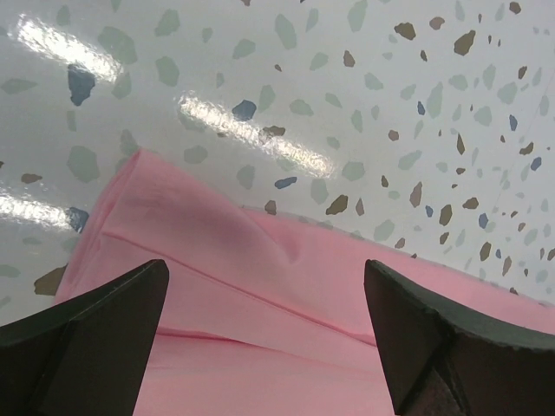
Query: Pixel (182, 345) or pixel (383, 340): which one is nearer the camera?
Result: Pixel (383, 340)
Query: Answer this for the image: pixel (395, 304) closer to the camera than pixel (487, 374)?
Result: Nope
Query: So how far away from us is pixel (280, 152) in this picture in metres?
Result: Approx. 0.223 meters
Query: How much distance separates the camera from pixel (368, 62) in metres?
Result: Approx. 0.233 meters
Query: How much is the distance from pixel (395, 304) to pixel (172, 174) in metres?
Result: Approx. 0.138 meters
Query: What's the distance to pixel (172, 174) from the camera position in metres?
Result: Approx. 0.191 meters
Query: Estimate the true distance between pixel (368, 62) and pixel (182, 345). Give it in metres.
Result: Approx. 0.227 meters
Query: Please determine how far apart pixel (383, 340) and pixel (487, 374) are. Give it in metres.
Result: Approx. 0.062 meters
